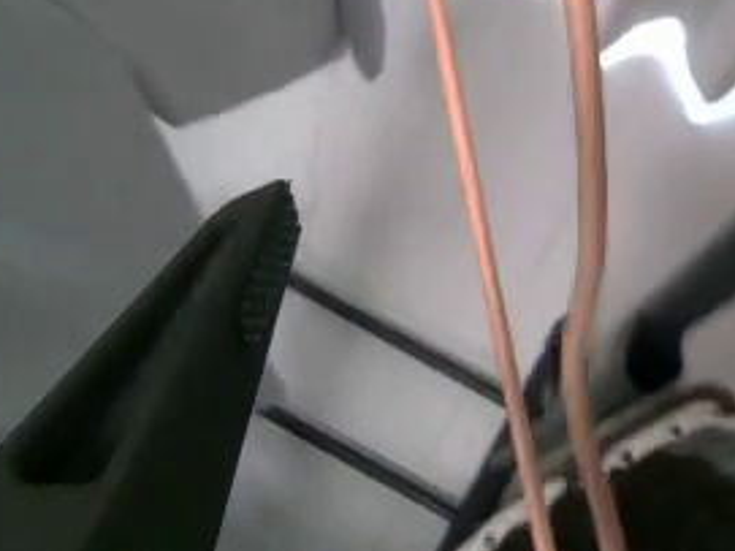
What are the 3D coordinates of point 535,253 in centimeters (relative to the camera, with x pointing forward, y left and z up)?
(111.4, -21.9, 2.8)

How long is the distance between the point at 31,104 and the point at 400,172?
76.1 centimetres

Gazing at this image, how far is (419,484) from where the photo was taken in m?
1.04

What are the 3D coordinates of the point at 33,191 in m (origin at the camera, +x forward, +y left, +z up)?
(0.436, 0.147, 0.039)

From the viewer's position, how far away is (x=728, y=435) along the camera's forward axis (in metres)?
0.77

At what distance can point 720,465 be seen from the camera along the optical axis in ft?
2.84

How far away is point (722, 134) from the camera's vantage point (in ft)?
3.69

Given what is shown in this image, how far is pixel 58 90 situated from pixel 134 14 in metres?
0.06

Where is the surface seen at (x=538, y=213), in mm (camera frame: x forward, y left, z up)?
(1124, -224, 82)

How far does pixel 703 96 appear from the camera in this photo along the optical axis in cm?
112.5

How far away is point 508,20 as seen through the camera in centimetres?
118.3

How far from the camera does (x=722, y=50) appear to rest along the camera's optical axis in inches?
41.10

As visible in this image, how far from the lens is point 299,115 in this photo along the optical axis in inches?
46.38

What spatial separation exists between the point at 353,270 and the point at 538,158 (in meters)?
0.28

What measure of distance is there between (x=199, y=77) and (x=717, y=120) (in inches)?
32.16

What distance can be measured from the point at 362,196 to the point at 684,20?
1.555 ft

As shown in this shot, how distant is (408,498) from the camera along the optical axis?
104.0 cm
